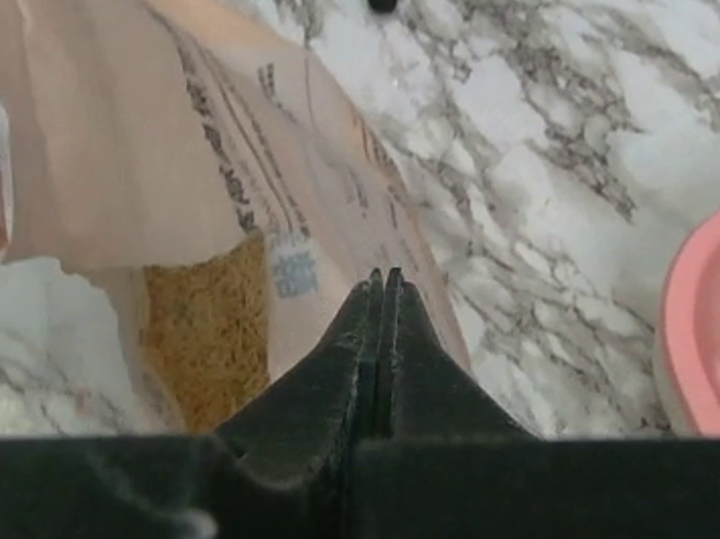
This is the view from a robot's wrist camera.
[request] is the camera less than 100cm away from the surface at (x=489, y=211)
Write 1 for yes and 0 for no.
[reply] 1
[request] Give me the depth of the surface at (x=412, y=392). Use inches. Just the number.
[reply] 3.7
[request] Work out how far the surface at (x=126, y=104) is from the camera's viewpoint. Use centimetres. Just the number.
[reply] 17.4
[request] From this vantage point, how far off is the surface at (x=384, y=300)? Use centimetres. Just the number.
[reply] 13.4
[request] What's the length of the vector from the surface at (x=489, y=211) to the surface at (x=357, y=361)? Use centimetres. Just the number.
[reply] 33.1
